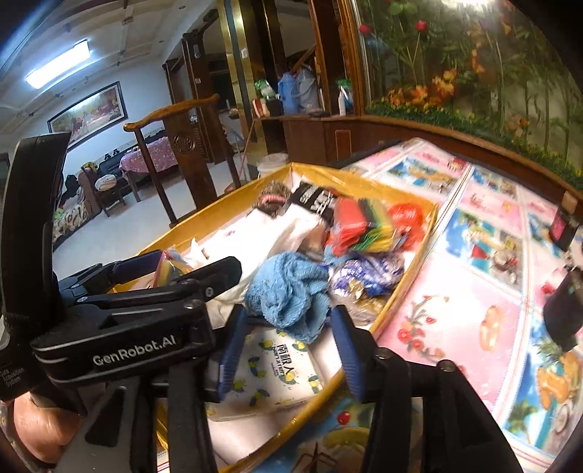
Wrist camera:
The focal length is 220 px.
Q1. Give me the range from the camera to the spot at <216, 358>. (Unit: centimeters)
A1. 7.5 cm.

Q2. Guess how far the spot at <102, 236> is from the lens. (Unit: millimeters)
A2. 2287 mm.

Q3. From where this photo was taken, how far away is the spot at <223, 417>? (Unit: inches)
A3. 4.1 in.

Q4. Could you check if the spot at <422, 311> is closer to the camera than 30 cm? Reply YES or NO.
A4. YES.

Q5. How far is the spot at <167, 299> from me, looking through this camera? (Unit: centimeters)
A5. 8.4 cm.

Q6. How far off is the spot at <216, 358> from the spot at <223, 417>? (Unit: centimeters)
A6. 6.9 cm.

